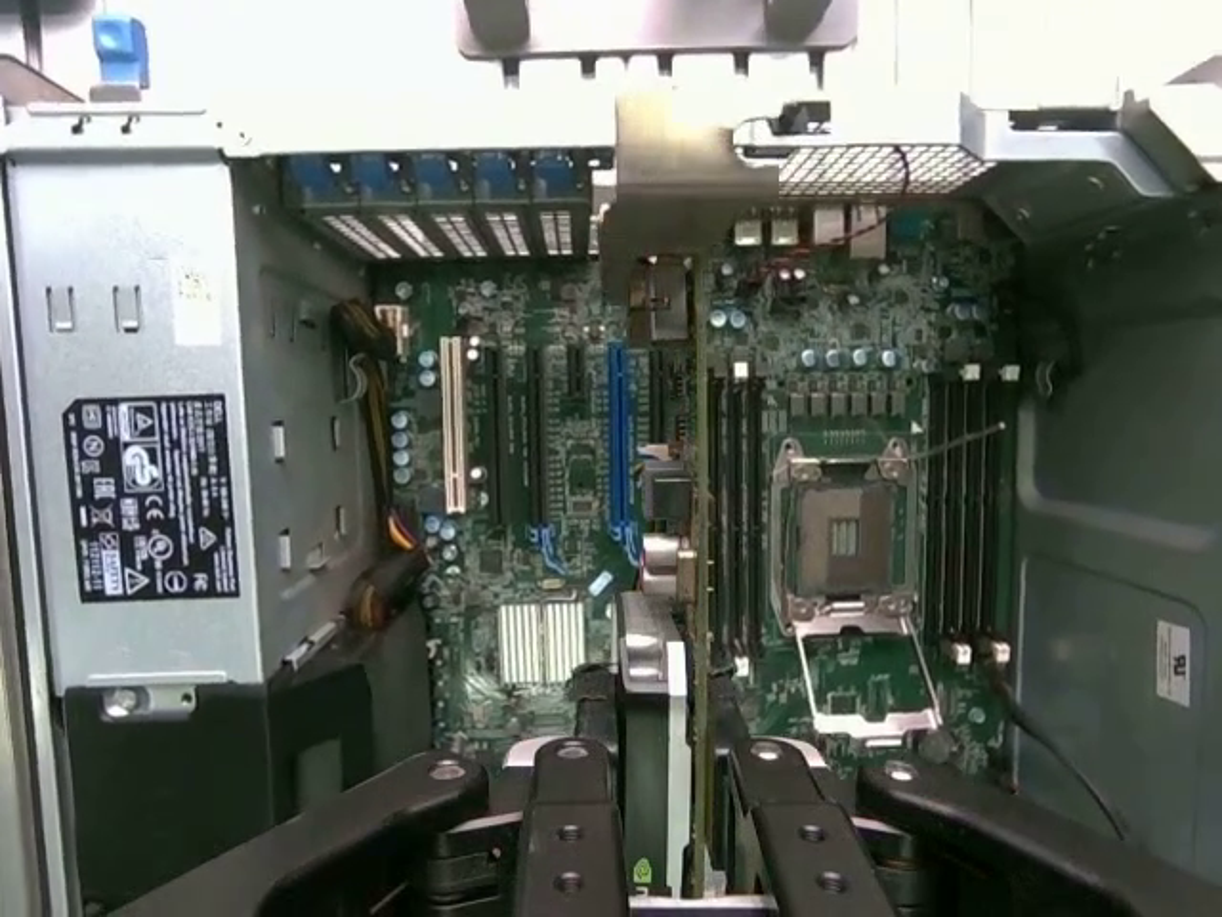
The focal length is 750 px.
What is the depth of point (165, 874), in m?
0.241
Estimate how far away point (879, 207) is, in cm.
34.7
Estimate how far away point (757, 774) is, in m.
0.101
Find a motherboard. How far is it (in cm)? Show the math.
Position in the image: (860, 402)
Edge pixels: (419, 522), (1010, 487)
Apparent span = √((1010 - 419)² + (522 - 487)²) = 592 px
Actual span ≈ 30.3 cm
Distance from the camera = focal length × actual span / apparent span = 750 × 30.3 / 592 = 38.4 cm
